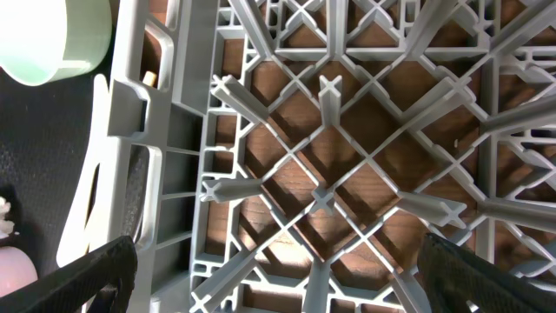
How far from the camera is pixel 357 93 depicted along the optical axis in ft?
0.645

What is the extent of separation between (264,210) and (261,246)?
28 millimetres

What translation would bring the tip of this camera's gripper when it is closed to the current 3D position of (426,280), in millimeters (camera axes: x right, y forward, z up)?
(48, -6, -5)

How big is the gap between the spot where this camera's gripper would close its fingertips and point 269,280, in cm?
12.7

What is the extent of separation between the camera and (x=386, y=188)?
0.684ft

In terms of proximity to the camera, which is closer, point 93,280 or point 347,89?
point 93,280

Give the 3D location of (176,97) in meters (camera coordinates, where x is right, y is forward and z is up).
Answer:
(-0.065, 0.185, 0.038)

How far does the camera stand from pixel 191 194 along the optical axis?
0.707 feet

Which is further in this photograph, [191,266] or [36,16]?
[36,16]

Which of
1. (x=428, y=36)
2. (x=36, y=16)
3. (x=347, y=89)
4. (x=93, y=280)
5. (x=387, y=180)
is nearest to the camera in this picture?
(x=93, y=280)

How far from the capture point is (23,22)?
247mm

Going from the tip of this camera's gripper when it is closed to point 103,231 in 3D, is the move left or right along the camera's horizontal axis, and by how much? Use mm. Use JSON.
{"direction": "left", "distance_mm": 86}

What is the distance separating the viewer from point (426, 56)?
0.198 meters

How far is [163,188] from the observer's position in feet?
0.612

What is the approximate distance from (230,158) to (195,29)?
9.9 cm

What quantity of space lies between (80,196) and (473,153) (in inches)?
12.57

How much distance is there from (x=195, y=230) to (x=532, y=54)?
0.264m

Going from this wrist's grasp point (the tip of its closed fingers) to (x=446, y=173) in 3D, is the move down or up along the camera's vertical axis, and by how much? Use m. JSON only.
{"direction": "up", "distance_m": 0.023}

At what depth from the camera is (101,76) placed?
255 mm

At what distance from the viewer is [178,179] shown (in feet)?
0.669

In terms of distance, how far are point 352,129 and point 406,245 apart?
3.65 inches

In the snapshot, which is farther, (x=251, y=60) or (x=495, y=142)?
(x=251, y=60)

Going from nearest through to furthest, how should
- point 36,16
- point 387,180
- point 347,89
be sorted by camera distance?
point 387,180
point 347,89
point 36,16

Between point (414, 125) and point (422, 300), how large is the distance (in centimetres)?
10.1

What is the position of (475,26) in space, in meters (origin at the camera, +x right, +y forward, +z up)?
(0.135, 0.188, 0.087)

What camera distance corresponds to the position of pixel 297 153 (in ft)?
0.732

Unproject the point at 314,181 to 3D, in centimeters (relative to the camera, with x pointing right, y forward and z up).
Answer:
(2.8, 20.8, -1.9)
